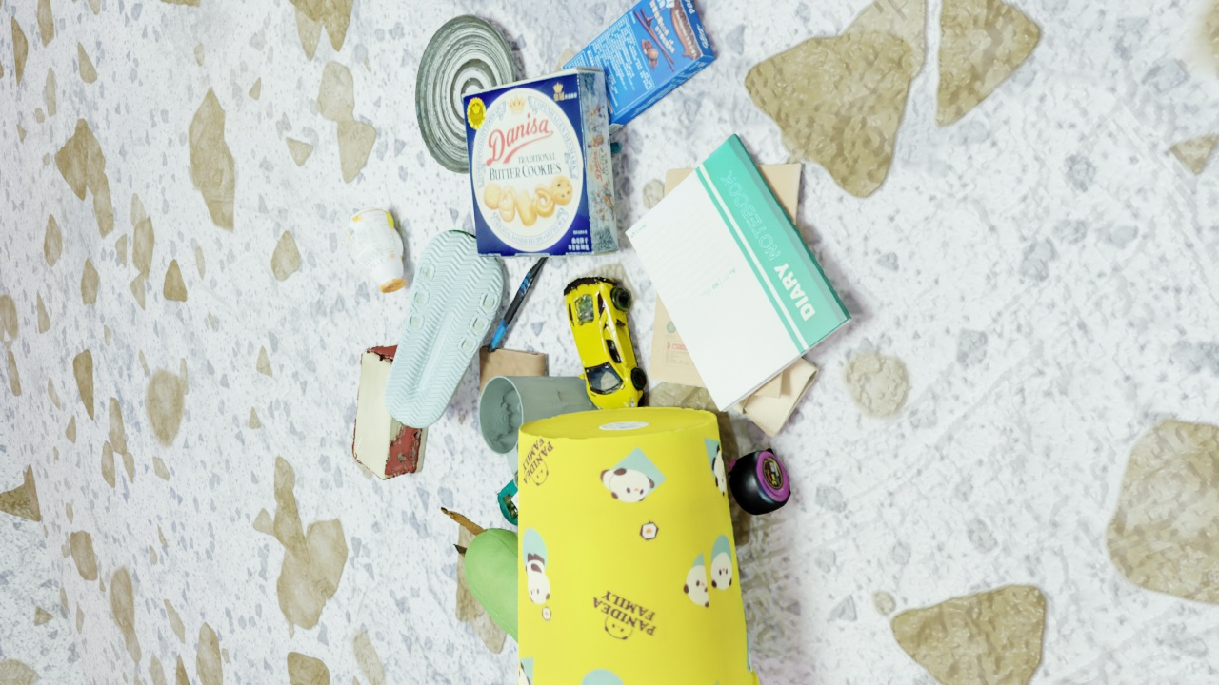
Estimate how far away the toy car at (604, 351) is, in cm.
91.6
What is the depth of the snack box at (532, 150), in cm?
91.5
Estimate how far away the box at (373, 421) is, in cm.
115.9
